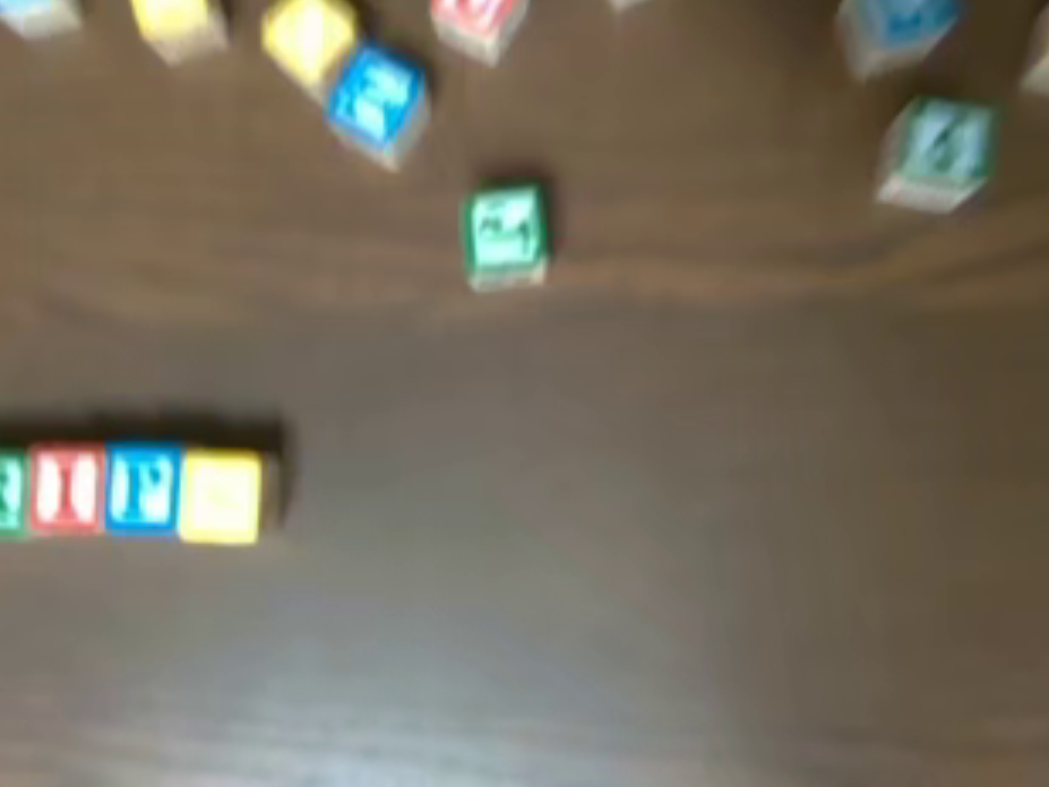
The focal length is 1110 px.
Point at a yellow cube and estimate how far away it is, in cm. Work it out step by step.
Location: (307, 18)
Opposite edges: (280, 66), (345, 2)
Apparent size = √((345 − 280)² + (66 − 2)²) = 91 px
Actual size ≈ 3.7 cm
Depth = focal length × actual size ÷ apparent size = 1110 × 3.7 ÷ 91 = 45.1 cm
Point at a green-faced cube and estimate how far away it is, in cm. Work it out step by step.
Location: (942, 140)
Opposite edges: (886, 146), (993, 165)
Apparent size = √((993 − 886)² + (165 − 146)²) = 109 px
Actual size ≈ 3.8 cm
Depth = focal length × actual size ÷ apparent size = 1110 × 3.8 ÷ 109 = 38.7 cm
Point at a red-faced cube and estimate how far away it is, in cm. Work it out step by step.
Location: (66, 463)
Opposite edges: (67, 446), (67, 534)
Apparent size = 534 − 446 = 88 px
Actual size ≈ 3.3 cm
Depth = focal length × actual size ÷ apparent size = 1110 × 3.3 ÷ 88 = 41.6 cm
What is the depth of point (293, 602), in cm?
43.0
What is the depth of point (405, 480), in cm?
43.5
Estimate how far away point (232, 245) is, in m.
0.462
